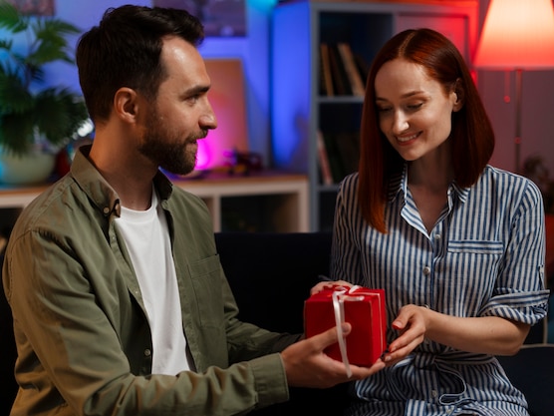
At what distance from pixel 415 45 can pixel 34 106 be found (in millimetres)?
2294

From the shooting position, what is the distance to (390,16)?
4225 millimetres

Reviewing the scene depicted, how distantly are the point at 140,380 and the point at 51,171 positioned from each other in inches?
100

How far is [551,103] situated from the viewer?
16.8ft

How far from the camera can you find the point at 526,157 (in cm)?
512

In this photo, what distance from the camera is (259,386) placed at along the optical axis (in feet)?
5.02

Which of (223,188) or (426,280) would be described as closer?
(426,280)

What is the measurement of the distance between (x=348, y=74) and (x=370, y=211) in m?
2.52

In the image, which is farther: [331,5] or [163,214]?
[331,5]

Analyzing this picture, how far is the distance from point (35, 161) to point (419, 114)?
93.6 inches

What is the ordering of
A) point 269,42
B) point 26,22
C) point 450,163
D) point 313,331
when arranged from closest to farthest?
point 313,331
point 450,163
point 26,22
point 269,42

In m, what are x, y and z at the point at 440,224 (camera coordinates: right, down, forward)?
(0.35, 0.04, 1.80)

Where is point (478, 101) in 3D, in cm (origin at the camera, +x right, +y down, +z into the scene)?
(44, -23, 180)

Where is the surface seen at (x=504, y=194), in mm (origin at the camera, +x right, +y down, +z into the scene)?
(484, -30, 1777)

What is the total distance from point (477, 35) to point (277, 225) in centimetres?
167

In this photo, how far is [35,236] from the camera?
4.88 ft

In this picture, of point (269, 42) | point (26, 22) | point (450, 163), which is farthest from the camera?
point (269, 42)

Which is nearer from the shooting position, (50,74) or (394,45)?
(394,45)

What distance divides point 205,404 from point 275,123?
123 inches

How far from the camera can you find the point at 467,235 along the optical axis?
1775 mm

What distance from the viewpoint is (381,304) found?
1563 millimetres

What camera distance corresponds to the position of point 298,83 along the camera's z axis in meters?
4.20

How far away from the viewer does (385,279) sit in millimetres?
1798
